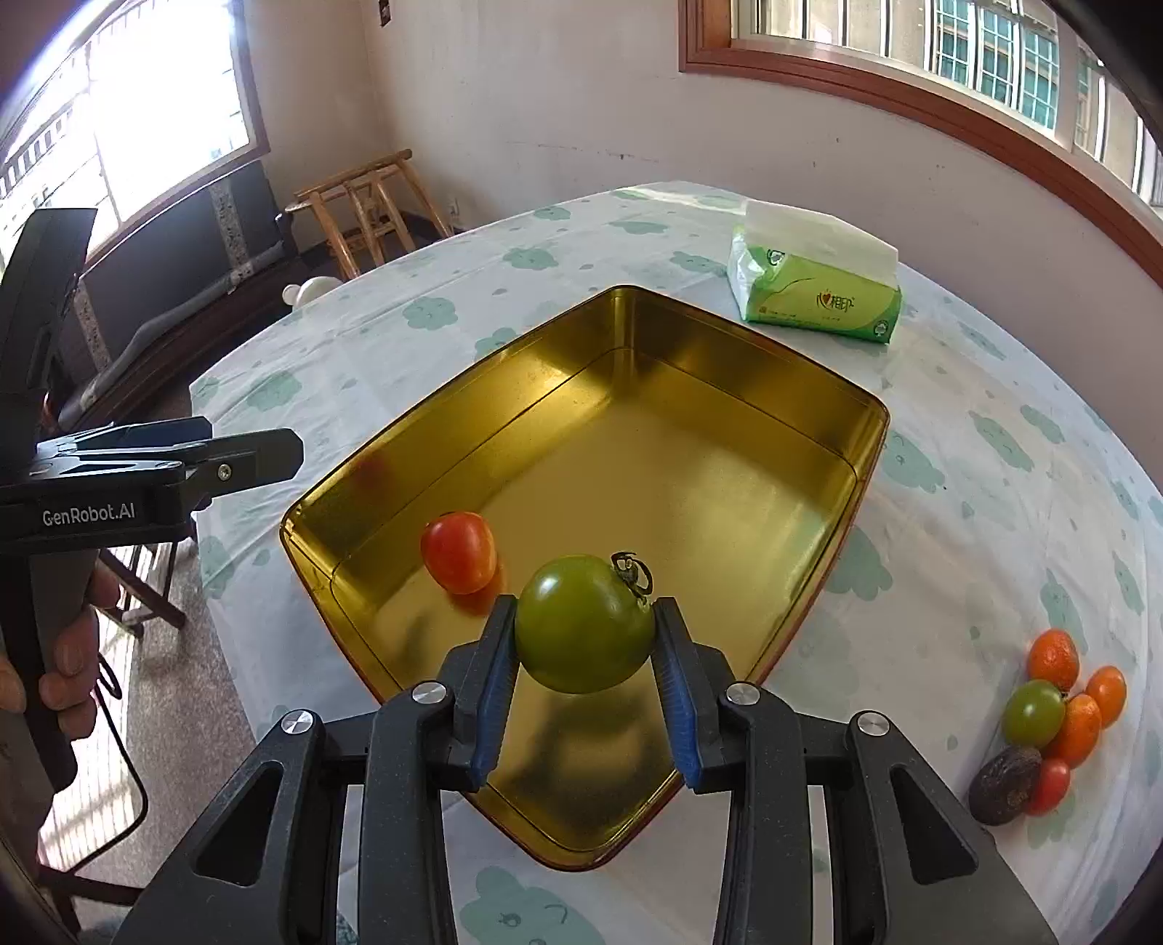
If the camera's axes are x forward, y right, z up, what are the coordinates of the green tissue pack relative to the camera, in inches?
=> [10.7, 6.3, 6.5]
